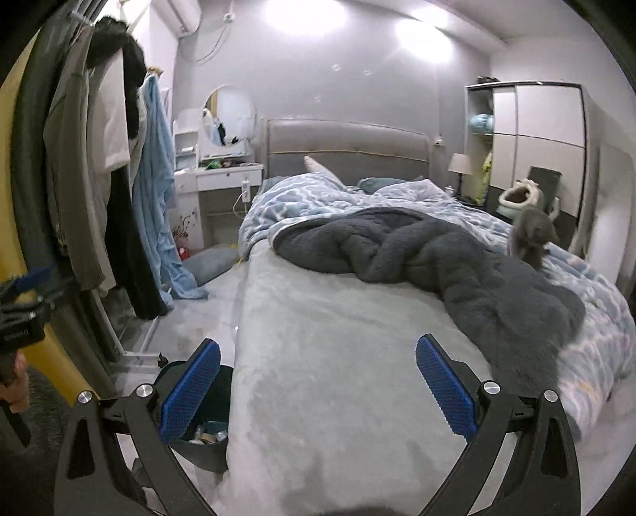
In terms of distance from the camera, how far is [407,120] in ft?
6.24

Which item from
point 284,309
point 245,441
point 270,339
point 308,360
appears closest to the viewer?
point 245,441

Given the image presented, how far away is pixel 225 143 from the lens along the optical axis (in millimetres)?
1674

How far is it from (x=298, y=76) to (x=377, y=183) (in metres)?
1.16

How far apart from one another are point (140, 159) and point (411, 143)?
206.9 centimetres

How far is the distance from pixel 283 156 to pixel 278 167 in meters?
0.09

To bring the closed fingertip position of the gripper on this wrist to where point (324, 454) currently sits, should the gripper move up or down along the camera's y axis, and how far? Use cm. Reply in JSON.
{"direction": "down", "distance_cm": 14.7}

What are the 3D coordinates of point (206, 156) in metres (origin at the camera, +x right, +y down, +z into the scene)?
(-0.889, -0.895, 1.673)

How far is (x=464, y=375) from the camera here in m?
0.07

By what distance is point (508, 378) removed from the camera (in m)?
0.24

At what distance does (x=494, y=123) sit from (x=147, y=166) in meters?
2.87

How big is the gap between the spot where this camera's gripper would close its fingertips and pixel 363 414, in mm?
170

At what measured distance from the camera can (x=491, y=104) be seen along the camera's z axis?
65.21 inches

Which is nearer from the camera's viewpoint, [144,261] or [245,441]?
[245,441]

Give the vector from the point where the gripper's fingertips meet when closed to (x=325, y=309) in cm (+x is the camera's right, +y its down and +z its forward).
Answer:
(1.3, 3.8, 30.2)

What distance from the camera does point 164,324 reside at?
3.305ft

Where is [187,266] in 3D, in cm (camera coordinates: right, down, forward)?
(-82.0, -0.3, 139.2)

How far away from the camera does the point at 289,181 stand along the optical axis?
1254 mm

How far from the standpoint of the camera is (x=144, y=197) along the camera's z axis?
883mm

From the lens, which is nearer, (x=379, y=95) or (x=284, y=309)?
(x=284, y=309)

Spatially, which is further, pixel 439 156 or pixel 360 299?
pixel 439 156

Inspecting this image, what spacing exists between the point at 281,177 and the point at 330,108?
0.83 m

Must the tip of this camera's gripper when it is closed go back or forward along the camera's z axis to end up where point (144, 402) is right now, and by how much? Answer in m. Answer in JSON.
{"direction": "back", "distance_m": 0.074}

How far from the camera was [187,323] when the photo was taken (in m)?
1.04

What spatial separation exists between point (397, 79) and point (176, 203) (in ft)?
7.15

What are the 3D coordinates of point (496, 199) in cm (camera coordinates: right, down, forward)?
(176.7, -66.8, 186.7)

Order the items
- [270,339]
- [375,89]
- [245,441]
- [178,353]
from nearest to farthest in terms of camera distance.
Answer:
[245,441] < [270,339] < [178,353] < [375,89]
